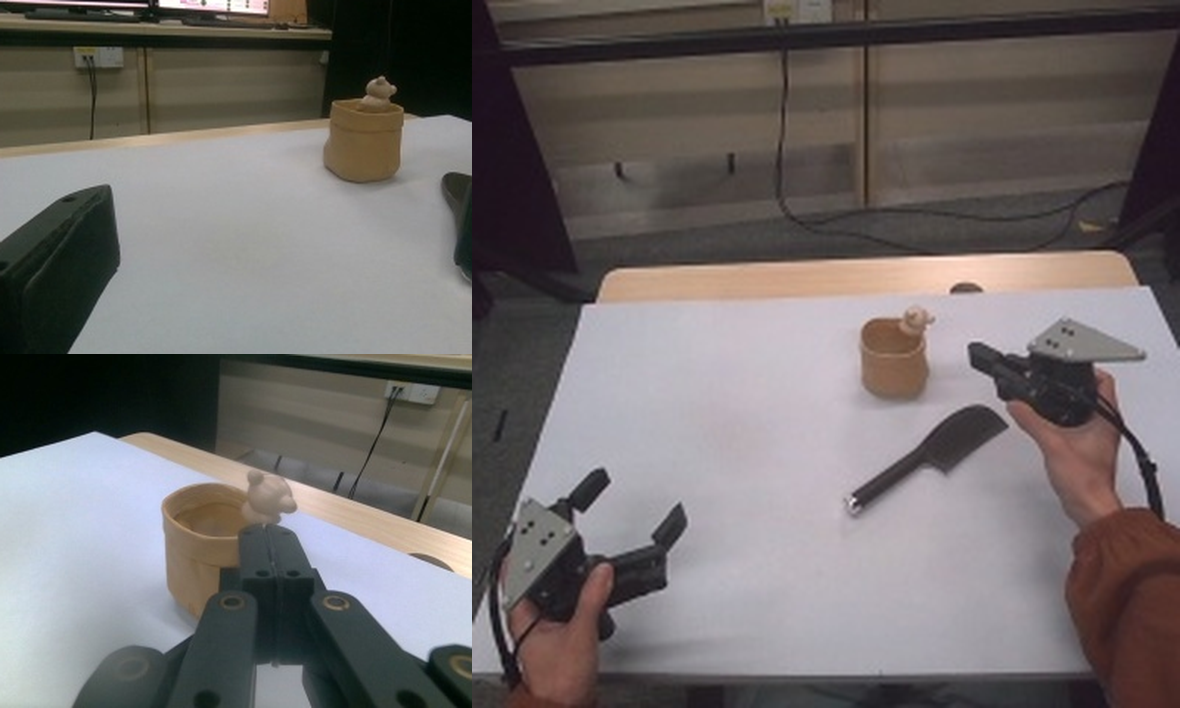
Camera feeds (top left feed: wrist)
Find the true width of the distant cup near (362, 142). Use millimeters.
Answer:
Roughly 74 mm.
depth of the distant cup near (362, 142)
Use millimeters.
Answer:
Roughly 370 mm.
